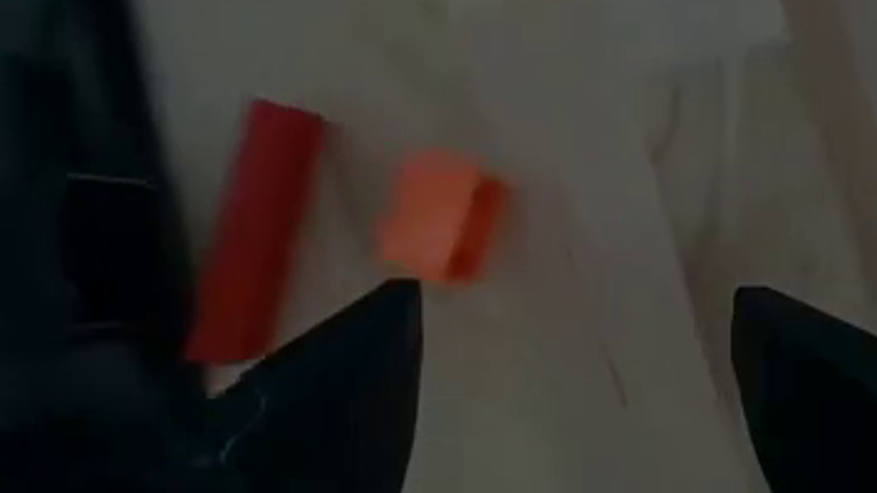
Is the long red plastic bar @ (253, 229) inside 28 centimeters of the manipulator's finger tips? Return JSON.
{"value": true}
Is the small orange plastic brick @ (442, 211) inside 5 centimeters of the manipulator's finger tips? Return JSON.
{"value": false}
